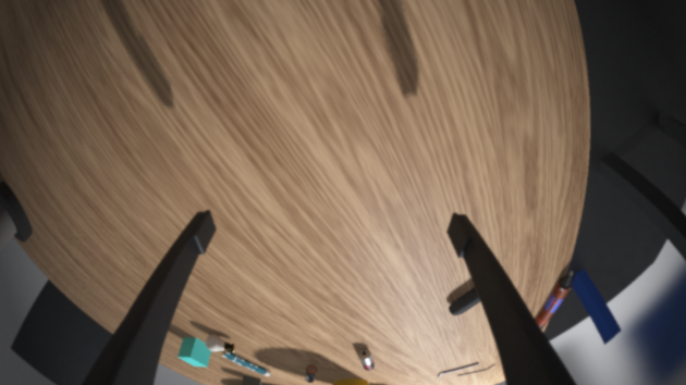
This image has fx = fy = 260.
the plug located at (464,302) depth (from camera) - 19.0 centimetres
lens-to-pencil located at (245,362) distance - 27.5 centimetres
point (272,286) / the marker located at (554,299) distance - 30.8 centimetres
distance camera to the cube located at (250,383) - 32.7 centimetres
